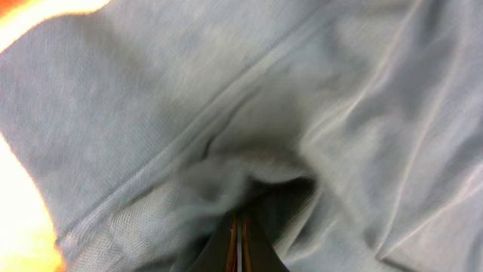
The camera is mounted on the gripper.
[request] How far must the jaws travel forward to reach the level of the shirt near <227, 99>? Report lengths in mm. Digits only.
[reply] 57
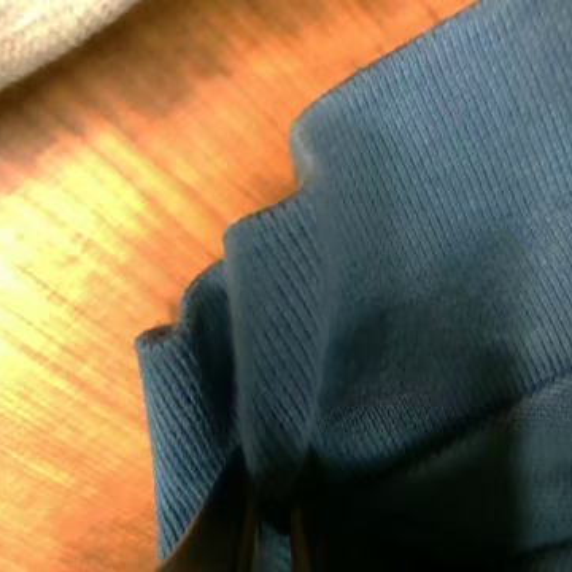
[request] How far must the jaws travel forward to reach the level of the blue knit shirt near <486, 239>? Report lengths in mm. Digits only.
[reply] 22
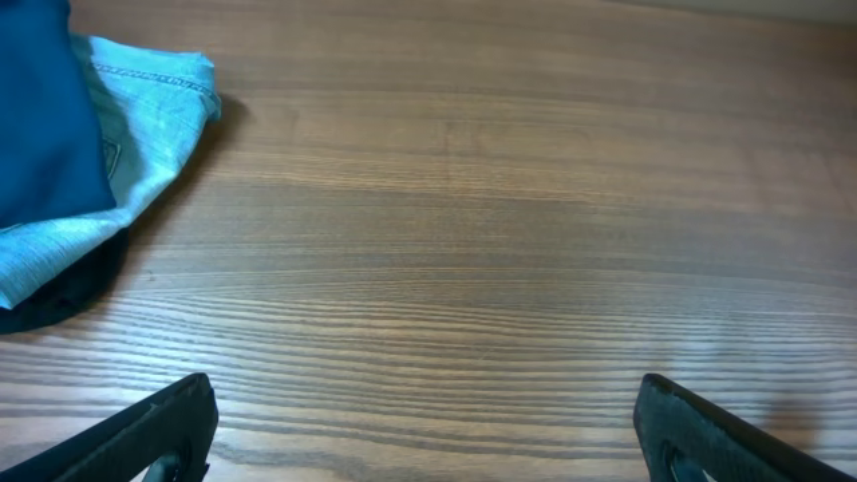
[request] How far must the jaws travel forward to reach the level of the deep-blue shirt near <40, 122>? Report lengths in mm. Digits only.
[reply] 258
